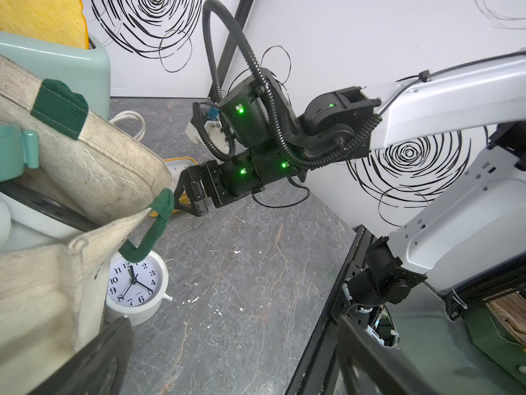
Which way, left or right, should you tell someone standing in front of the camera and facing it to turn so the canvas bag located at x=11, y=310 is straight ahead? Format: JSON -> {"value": "right"}
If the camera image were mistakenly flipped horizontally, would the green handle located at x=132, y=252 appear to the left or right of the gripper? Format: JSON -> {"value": "right"}
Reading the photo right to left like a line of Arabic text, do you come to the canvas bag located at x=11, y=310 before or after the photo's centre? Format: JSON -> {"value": "after"}
